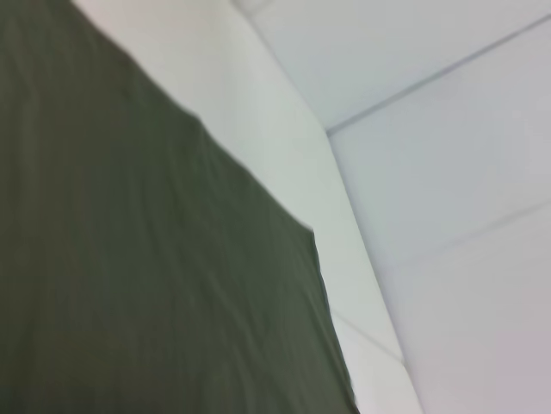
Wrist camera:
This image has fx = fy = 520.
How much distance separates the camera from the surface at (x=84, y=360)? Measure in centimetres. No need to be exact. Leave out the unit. 27
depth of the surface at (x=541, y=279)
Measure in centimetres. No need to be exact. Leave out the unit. 87
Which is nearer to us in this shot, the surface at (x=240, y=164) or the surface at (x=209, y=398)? surface at (x=209, y=398)
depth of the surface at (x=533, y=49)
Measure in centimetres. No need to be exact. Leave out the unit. 105
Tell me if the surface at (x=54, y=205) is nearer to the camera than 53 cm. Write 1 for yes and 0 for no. 1
